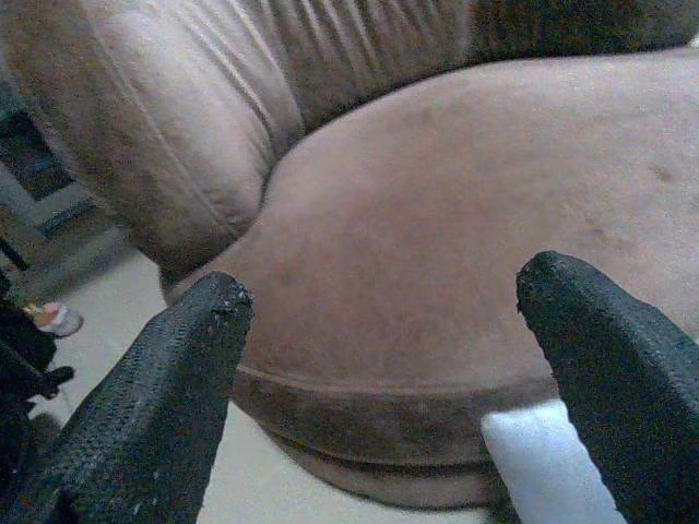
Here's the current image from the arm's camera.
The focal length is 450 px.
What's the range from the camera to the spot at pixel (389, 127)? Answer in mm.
562 millimeters.
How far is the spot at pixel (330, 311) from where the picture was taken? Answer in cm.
37.0 centimeters.
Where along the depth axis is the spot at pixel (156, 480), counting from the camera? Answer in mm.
60 millimeters.
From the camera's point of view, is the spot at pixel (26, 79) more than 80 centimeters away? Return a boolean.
False
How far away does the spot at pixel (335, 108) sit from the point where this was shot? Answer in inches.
26.8 inches.
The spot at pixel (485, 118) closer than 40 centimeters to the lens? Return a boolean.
False
